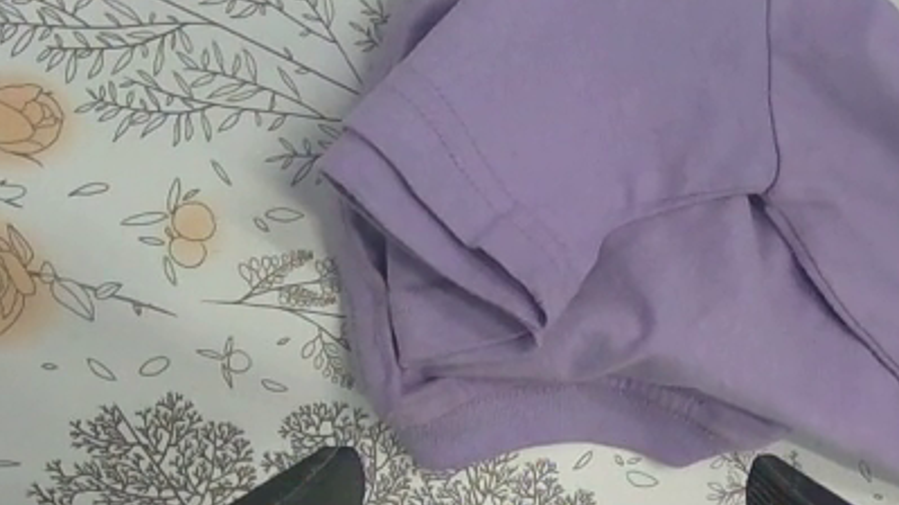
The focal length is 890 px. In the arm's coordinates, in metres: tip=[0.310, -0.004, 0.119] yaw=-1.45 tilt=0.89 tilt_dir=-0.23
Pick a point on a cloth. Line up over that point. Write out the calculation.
Cloth: pixel (650, 188)
Spot straight below the gripper: (408, 414)
Offset right in the image ≈ 0.063 m
Offset up in the image ≈ 0.062 m
Image right, in the arm's axes = (cos(yaw), sin(yaw)) = (cos(-1.45), sin(-1.45)) = (0.121, -0.993)
Image up, in the arm's axes = (-sin(yaw), cos(yaw)) = (0.993, 0.121)
Move = offset right * image right + offset up * image up = 0.063 * (0.121, -0.993) + 0.062 * (0.993, 0.121) = (0.069, -0.055) m
Goal = tip + move = (0.310, -0.004) + (0.069, -0.055) = (0.379, -0.059) m
Length of the move = sqrt(0.069^2 + (-0.055)^2) = 0.088 m
Lined up before the move (within 0.02 m)? 0.088 >= 0.02, so no
